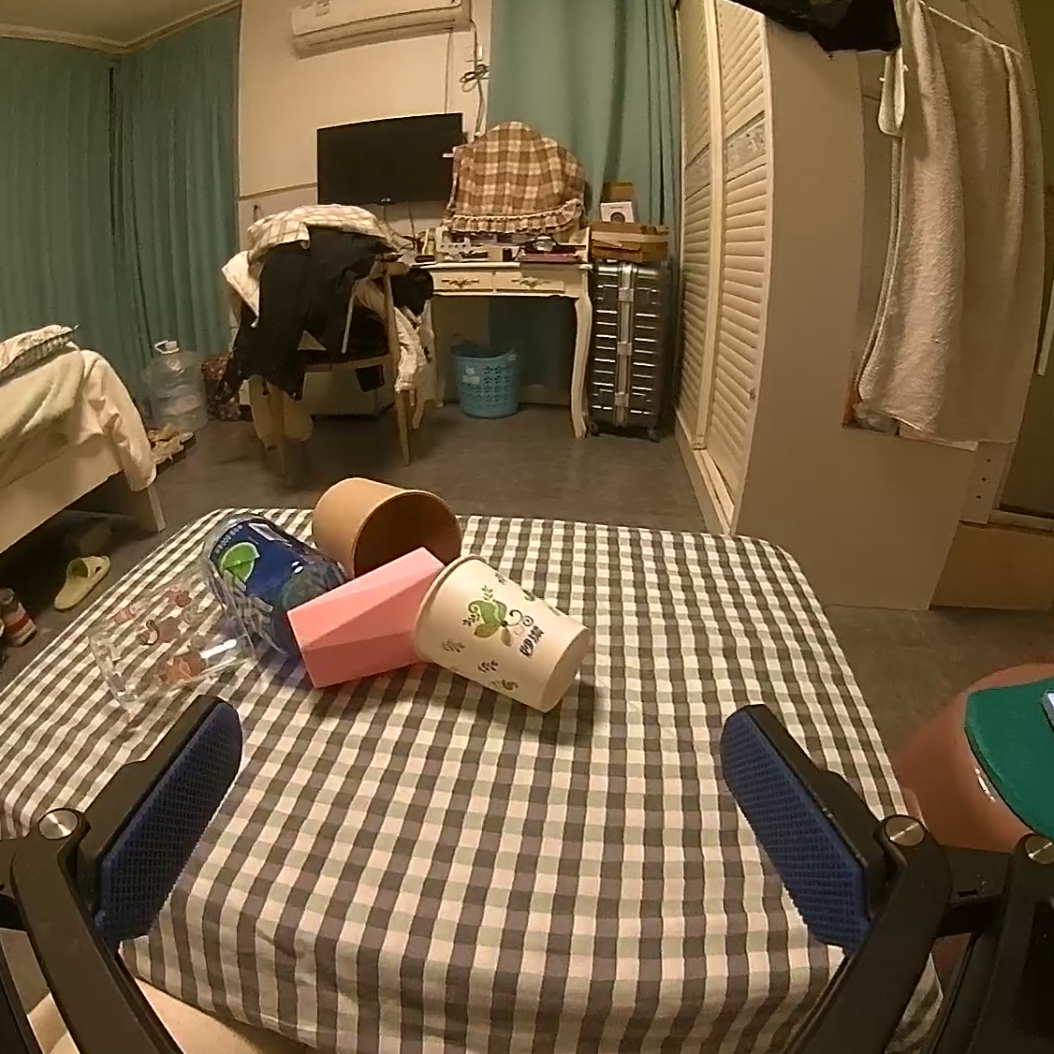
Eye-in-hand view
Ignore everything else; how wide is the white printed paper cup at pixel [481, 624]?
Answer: 5.6 centimeters, roughly.
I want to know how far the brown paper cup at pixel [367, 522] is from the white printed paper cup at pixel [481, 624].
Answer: 12.3 centimeters
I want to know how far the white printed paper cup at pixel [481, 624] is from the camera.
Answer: Around 30.2 centimeters.
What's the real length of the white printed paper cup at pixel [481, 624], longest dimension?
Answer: Looks like 9.1 centimeters.
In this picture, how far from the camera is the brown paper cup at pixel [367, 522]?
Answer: Approximately 38.1 centimeters.
